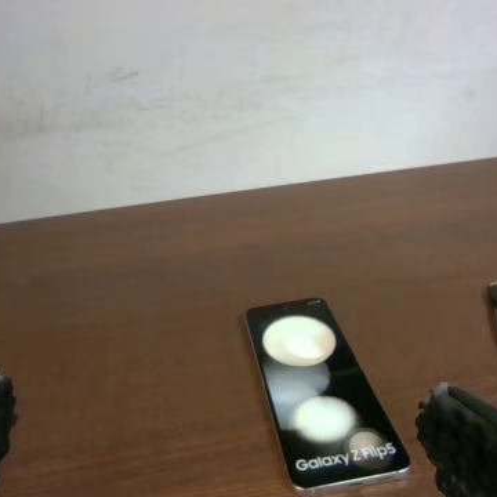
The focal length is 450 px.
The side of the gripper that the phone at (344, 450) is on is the right.
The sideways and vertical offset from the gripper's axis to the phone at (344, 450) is 2.8 in right and 6.0 in down.
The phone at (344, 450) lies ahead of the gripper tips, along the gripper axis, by 4.5 in.
